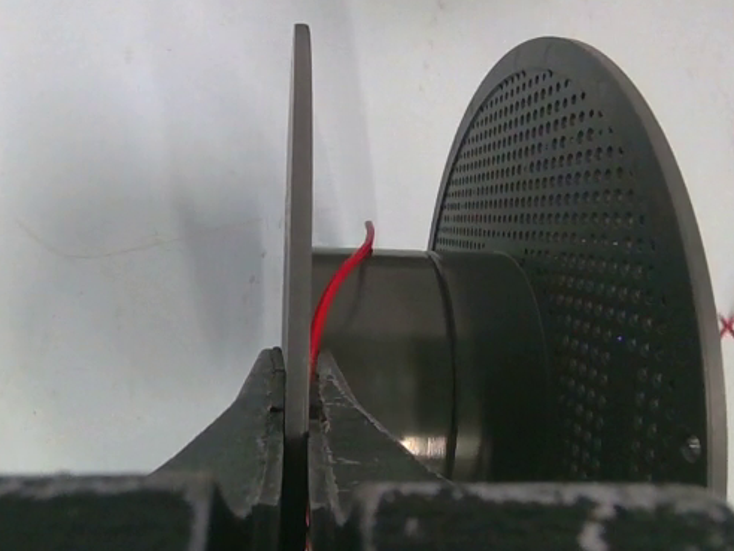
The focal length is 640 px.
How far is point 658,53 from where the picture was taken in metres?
0.41

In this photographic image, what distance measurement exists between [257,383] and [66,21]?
0.32 m

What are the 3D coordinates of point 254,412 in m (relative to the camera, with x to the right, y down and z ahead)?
(-0.018, 0.022, 0.100)

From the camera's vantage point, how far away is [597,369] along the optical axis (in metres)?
0.14

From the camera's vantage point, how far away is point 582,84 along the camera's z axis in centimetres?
14.7

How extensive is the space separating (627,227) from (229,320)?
0.24m

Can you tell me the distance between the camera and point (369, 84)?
37.2cm

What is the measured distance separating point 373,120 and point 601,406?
26.5cm

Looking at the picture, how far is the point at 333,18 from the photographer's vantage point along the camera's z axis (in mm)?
376

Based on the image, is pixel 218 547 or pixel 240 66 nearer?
pixel 218 547

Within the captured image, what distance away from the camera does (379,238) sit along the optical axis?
0.35 m

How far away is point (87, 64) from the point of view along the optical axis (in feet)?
1.12

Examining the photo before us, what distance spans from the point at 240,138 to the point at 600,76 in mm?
244

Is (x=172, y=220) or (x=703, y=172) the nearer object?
(x=172, y=220)

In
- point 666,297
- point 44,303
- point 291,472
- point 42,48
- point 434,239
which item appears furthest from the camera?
point 42,48

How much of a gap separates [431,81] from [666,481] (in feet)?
1.00

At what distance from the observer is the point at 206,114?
1.145 feet

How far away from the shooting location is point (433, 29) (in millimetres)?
388

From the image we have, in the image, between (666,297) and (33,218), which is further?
(33,218)

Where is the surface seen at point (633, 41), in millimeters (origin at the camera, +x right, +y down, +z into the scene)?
(163, -145, 413)

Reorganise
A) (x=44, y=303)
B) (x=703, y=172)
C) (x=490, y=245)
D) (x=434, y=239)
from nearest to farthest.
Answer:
(x=490, y=245), (x=434, y=239), (x=44, y=303), (x=703, y=172)

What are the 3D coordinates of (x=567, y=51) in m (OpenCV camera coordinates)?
(0.046, -0.052, 0.153)

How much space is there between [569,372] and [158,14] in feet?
1.03
